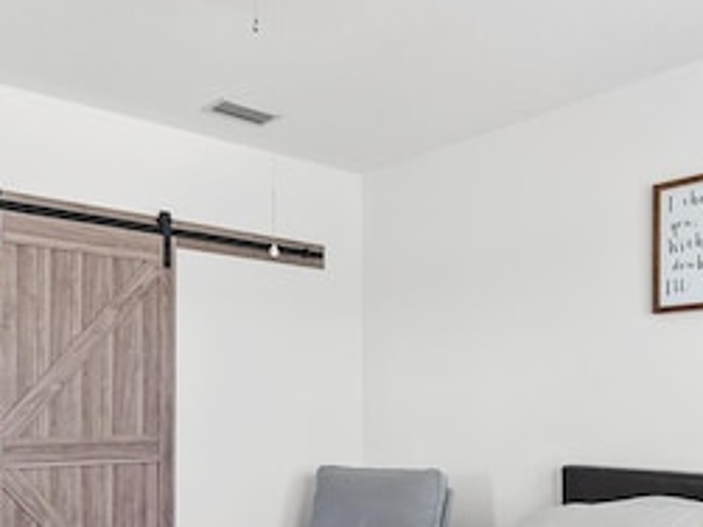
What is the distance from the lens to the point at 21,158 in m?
4.02

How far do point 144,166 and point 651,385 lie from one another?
2.59 metres

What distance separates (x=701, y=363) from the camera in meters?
3.44

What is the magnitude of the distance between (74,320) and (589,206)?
2.39m

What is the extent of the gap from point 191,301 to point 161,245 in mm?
320

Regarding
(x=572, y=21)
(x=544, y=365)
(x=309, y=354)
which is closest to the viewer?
(x=572, y=21)

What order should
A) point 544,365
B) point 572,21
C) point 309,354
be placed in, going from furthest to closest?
point 309,354, point 544,365, point 572,21

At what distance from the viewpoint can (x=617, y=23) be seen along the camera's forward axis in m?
3.32

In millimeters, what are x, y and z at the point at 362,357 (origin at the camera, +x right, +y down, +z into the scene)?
(70, 570, 5160)

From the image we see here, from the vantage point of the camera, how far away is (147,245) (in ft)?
14.2

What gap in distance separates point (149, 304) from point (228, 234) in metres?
0.60

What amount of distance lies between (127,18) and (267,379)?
6.79 feet

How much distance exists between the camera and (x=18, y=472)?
3.79 m

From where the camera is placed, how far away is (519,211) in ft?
14.2

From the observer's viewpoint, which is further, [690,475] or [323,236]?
[323,236]

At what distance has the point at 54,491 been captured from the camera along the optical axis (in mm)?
3880

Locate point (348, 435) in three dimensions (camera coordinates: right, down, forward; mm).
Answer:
(-14, 1015, 5022)

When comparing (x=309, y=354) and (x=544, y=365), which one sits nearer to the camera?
(x=544, y=365)

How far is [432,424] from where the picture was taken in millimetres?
4605

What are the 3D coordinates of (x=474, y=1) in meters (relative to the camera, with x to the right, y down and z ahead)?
(0.43, -0.88, 3.16)

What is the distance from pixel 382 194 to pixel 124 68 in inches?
71.8

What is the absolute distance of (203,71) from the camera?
12.5 feet

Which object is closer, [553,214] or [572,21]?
[572,21]
